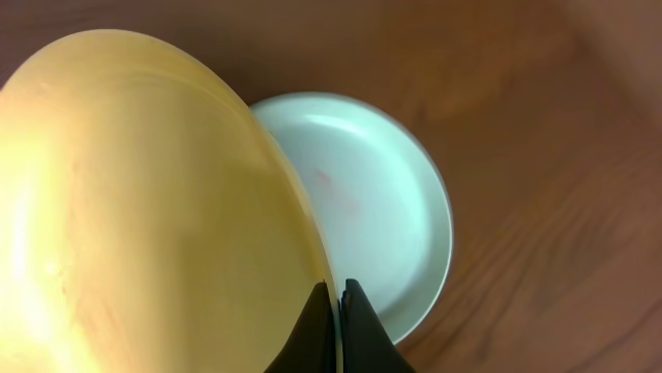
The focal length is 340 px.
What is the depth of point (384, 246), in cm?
25.2
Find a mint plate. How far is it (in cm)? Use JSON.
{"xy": [383, 207], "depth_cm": 26.2}
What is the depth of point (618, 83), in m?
0.372
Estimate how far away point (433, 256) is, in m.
0.255
